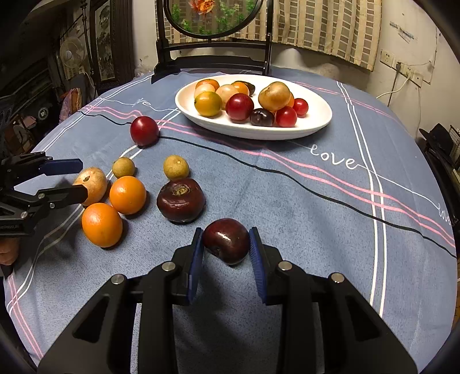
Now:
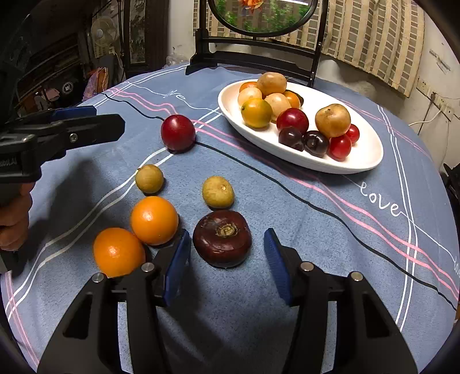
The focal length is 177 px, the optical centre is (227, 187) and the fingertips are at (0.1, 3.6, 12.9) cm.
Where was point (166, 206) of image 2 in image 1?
[136, 181]
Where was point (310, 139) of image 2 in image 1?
[255, 115]
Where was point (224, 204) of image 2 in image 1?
[180, 174]
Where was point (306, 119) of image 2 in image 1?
[250, 100]
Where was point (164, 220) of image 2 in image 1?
[134, 191]
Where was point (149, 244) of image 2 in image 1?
[124, 214]
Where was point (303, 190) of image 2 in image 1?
[251, 158]
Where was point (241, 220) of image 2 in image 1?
[194, 183]
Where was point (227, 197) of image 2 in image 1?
[181, 168]
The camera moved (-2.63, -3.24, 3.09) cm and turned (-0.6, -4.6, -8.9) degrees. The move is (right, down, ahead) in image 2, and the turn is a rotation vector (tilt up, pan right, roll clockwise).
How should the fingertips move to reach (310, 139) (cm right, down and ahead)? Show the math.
In image 1: (255, 115)
Lens distortion: too large to triangulate
Depth by eye ≈ 17.9 cm
Right of the camera ≈ 9.3 cm
Down from the camera ≈ -5.5 cm
From the fingertips = (right, down, depth) - fingertips = (9.3, -5.5, 17.9) - (0.1, 3.6, 12.9) = (9.2, -9.1, 5.0) cm
Between the fingers? no
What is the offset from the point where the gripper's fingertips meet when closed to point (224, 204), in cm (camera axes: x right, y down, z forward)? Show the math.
In image 1: (180, 174)
Lens distortion: small
With the camera's turn undone = (180, 174) rotated by (0.6, 4.6, 8.9) degrees = (197, 166)
Shift in y = 166 - 204 = -38 px
Pixels from centre = 166 - 187 = -21 px
Depth = (focal length · move down - pixels from centre · move ahead) / shift = (177 · (-3.24) - (-21) · 3.09) / (-38) = (-573.48 - (-64.89)) / (-38) = -508.59 / (-38) = 13.4 cm
Right of the camera = (x - centre x) · depth / focal length = (224 - 227) · 13.4 / 177 = -0.2 cm
Down from the camera = (y - centre y) · depth / focal length = (204 - 187) · 13.4 / 177 = 1.3 cm
From the fingertips = (right, down, depth) - fingertips = (-0.2, 1.3, 13.4) - (0.1, 3.6, 12.9) = (-0.3, -2.3, 0.5) cm
Between the fingers? no
